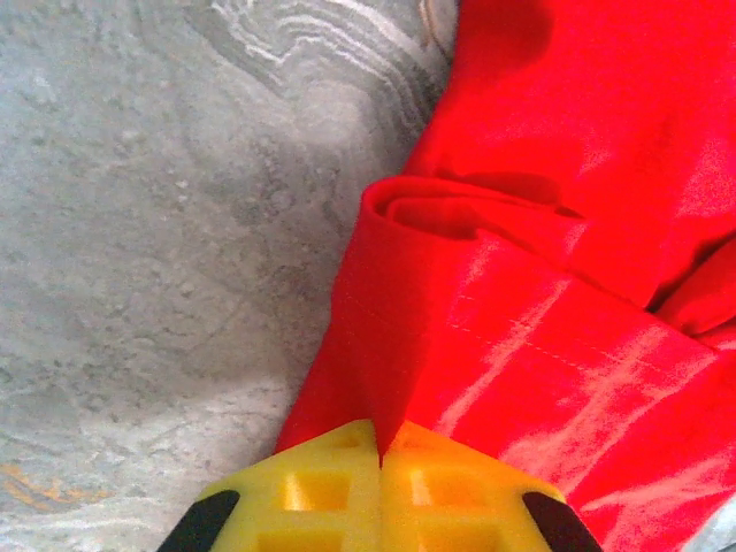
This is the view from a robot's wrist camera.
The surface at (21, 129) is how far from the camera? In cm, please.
6.4 cm

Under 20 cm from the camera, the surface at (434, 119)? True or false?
true

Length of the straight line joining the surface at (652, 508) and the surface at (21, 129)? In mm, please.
271 mm

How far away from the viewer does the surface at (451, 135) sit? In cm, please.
9.3 cm

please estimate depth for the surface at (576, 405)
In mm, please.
148 mm

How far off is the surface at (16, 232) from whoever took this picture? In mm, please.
68 mm

